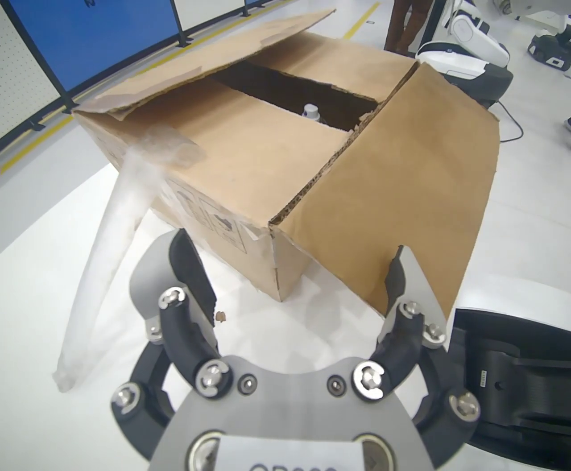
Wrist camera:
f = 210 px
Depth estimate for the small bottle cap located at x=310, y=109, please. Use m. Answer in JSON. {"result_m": 0.248}
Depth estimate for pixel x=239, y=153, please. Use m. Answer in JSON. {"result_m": 0.154}
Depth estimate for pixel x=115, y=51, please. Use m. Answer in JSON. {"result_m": 1.700}
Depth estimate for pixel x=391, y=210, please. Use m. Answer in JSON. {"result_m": 0.150}
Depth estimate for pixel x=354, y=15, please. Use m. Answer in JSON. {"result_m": 3.009}
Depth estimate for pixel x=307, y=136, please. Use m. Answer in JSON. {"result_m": 0.167}
